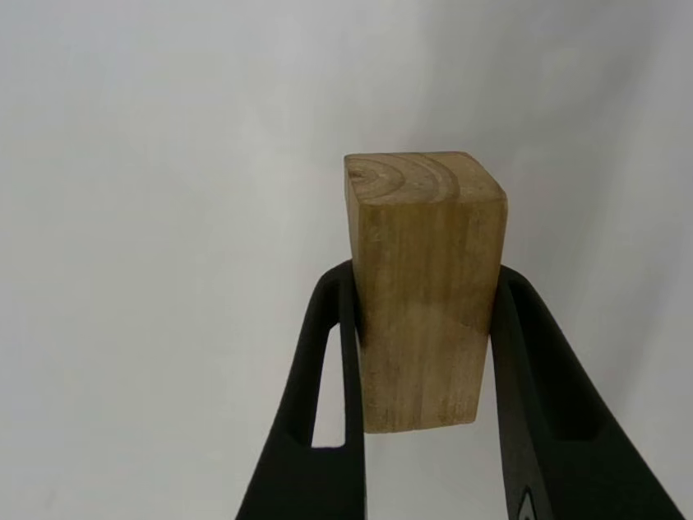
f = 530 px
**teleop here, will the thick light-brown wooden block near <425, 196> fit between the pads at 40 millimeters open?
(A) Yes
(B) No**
(A)

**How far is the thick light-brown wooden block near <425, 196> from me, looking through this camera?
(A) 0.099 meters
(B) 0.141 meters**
(A)

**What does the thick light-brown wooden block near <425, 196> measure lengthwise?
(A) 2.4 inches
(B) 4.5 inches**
(A)

